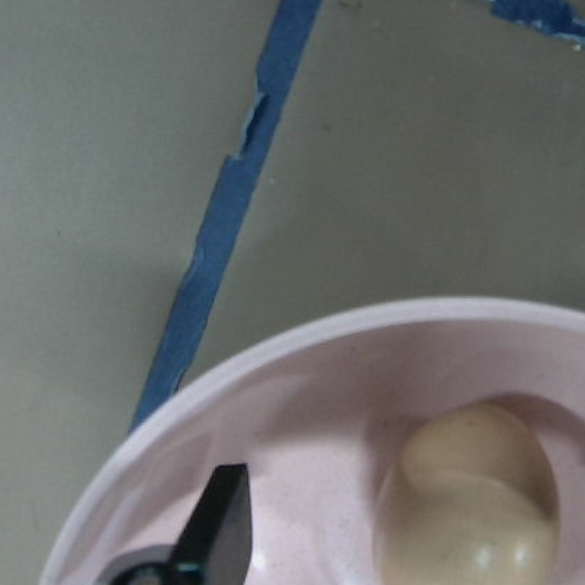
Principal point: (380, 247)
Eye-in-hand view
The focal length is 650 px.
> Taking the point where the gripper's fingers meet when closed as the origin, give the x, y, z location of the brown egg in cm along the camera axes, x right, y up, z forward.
0.7, 0.2, -1.7
